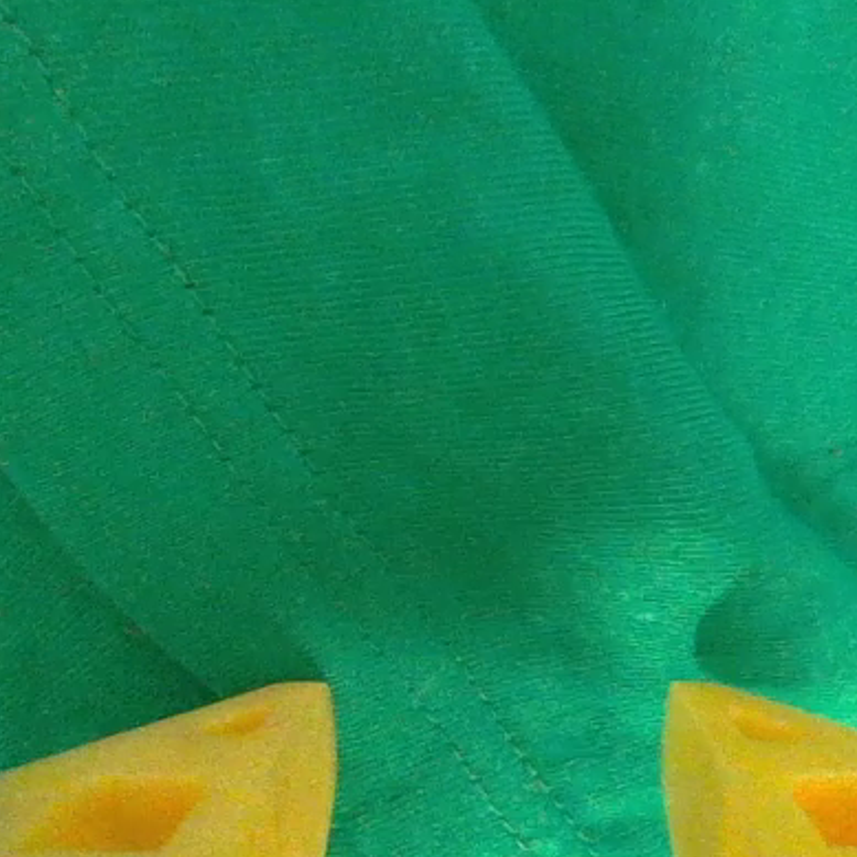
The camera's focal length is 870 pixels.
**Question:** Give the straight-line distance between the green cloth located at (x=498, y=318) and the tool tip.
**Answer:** The green cloth located at (x=498, y=318) is 4.5cm away.

